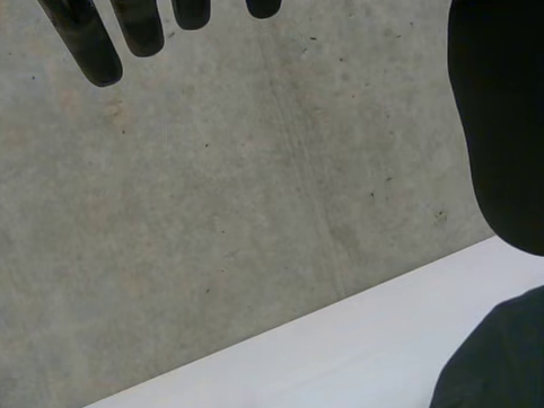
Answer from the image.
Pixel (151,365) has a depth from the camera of 71 cm.
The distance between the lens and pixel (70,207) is 65 cm.
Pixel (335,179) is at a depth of 73 cm.
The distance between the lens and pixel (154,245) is 68 cm.
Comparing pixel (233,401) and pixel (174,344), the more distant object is pixel (174,344).
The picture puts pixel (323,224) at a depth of 73 cm.
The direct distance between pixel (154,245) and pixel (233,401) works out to 25 cm.
